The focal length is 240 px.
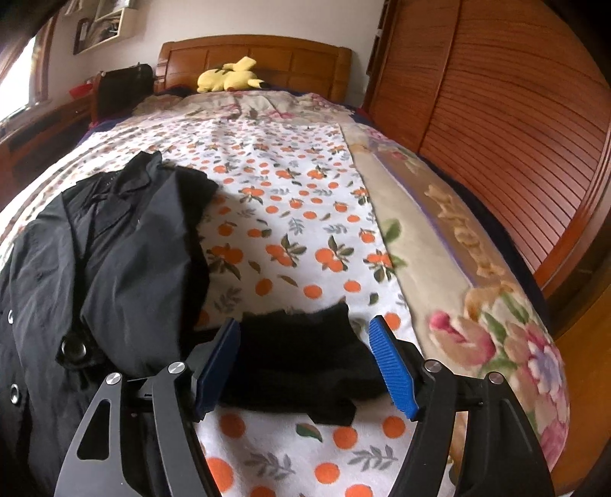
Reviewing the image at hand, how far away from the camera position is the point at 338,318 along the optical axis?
228 mm

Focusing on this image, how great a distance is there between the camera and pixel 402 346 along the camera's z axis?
0.09 m

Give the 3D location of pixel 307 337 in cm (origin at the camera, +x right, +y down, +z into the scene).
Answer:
(0.1, 7.1, 20.8)

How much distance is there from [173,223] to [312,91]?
5.406ft

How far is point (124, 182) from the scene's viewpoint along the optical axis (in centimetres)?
35.5

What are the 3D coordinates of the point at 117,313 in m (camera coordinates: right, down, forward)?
(-0.188, 0.053, 0.173)

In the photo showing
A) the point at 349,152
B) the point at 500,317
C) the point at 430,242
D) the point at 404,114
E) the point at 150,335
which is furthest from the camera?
the point at 404,114

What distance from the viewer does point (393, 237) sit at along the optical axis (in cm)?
33.3

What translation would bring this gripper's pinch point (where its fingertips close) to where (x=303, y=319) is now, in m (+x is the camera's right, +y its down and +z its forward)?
(-0.004, 0.021, 0.096)

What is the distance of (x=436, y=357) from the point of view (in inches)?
7.71

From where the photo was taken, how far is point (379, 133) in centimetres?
71.5

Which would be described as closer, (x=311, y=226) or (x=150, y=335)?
(x=150, y=335)

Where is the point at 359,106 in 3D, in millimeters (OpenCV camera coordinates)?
(430, -1243, 1572)

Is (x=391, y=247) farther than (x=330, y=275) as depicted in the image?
Yes

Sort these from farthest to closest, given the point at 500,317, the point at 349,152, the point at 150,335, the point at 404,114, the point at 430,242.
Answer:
the point at 404,114
the point at 349,152
the point at 430,242
the point at 500,317
the point at 150,335

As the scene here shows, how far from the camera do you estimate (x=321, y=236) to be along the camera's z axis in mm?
333

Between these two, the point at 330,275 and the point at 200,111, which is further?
the point at 200,111

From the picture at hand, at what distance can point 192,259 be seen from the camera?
0.24m

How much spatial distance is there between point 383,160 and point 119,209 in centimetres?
57.6

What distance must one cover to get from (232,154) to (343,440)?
1.965 feet

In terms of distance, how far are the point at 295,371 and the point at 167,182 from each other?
1.028 feet

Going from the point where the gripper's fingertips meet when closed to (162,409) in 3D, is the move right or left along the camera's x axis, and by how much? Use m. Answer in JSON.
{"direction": "left", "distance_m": 0.043}

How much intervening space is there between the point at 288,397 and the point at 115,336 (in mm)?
169

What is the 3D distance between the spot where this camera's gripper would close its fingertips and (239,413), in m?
0.10

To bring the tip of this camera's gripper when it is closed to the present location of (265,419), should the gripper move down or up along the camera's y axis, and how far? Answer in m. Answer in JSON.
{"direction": "down", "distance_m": 0.089}

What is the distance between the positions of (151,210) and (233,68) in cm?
154.1

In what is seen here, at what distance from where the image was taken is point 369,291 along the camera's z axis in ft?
0.88
